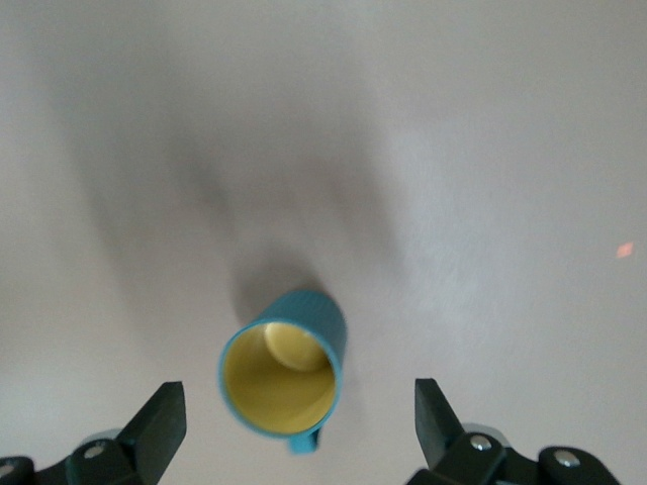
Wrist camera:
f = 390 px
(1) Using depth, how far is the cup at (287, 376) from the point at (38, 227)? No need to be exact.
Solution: Approximately 28 cm.
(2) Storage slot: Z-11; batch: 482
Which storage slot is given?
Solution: Slot Z-11
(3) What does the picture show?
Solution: A mug with a teal outside and a yellow inside sits on a plain pale surface between two black gripper fingers.
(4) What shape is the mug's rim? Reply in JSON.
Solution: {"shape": "round"}
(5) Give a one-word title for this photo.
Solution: Mug
